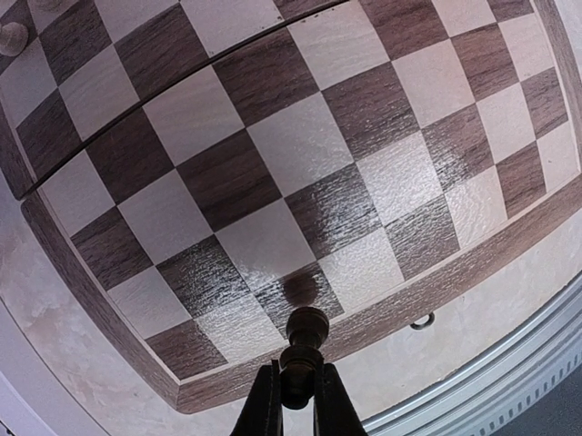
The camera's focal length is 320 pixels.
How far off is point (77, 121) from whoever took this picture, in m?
I'd estimate 0.106 m.
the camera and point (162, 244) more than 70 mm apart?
Yes
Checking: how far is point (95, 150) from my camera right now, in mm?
The depth is 110 mm.
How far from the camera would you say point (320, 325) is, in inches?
Estimated at 4.5 in.
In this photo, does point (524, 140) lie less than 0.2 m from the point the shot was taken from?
Yes
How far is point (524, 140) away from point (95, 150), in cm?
19.0 cm
